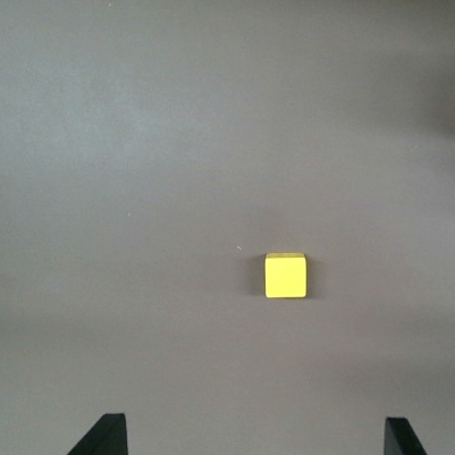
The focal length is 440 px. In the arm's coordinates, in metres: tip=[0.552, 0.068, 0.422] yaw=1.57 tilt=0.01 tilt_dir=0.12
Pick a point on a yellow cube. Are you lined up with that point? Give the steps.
Yellow cube: pixel (284, 267)
Spot straight below the gripper: (276, 277)
Error right in the picture ≈ 0.009 m
Error up in the picture ≈ 0.013 m
Picture right, in the arm's axes = (cos(yaw), sin(yaw)) = (cos(1.57), sin(1.57)) = (0.001, 1.000)
Picture up, in the arm's axes = (-sin(yaw), cos(yaw)) = (-1.000, 0.001)
Move = error right × picture right + error up × picture up = 0.009 × (0.001, 1.000) + 0.013 × (-1.000, 0.001) = (-0.013, 0.009) m
Goal = tip + move = (0.552, 0.068) + (-0.013, 0.009) = (0.539, 0.077) m
Length of the move = √((-0.013)² + 0.009²) = 0.016 m
Lined up (within 0.02 m)? 0.016 < 0.02, so yes
